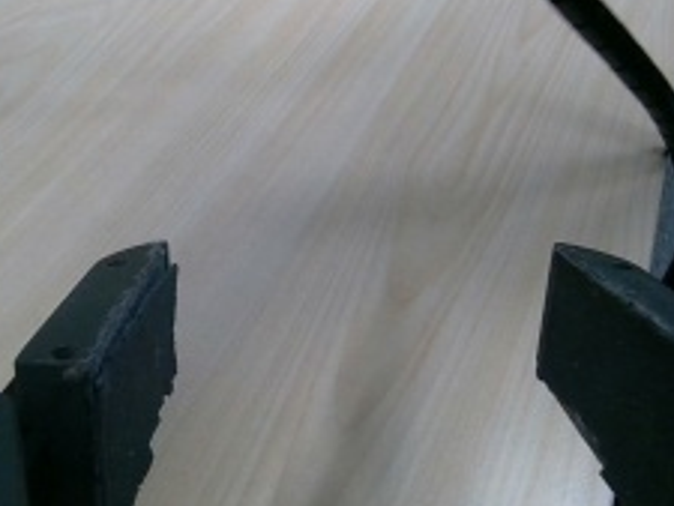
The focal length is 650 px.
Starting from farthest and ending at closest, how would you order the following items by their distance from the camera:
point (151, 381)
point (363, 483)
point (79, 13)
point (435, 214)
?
1. point (79, 13)
2. point (435, 214)
3. point (363, 483)
4. point (151, 381)

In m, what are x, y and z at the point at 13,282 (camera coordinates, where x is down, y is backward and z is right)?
(0.009, -0.183, -0.094)

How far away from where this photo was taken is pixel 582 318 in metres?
0.10

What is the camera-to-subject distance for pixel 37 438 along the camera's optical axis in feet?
0.23

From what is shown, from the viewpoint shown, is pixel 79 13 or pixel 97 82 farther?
pixel 79 13

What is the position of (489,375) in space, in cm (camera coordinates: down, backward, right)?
(3.4, -18.4, 4.2)

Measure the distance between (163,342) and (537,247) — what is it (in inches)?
5.83

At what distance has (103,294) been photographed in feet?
0.28

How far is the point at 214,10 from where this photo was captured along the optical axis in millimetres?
274

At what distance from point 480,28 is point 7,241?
21.2 cm

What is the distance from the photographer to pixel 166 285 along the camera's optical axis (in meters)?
0.10

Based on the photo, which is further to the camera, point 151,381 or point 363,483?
point 363,483

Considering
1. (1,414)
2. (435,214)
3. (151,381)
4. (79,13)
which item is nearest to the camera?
(1,414)

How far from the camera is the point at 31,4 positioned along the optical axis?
26.3cm

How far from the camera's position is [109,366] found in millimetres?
73

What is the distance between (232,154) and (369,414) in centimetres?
10.3

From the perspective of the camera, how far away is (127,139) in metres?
0.22

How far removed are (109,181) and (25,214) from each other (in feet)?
0.09

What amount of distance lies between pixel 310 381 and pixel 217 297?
0.04 meters

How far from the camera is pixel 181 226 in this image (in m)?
0.20

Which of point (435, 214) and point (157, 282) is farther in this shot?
point (435, 214)

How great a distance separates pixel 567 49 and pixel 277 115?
0.445ft

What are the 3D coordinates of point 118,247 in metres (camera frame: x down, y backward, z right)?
(-0.002, -0.195, -0.067)
